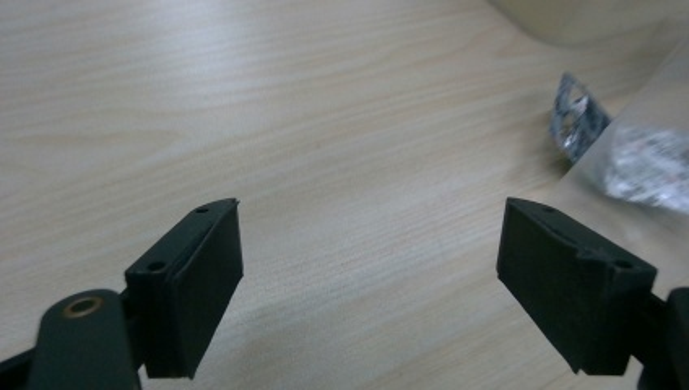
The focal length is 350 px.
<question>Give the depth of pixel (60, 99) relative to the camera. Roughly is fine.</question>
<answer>About 0.17 meters.</answer>
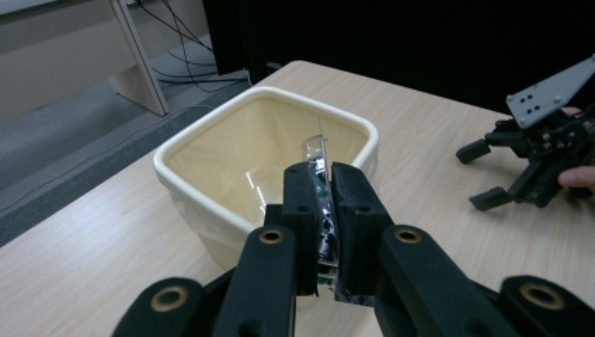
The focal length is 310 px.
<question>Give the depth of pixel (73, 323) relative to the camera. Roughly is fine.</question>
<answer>About 0.31 meters.</answer>
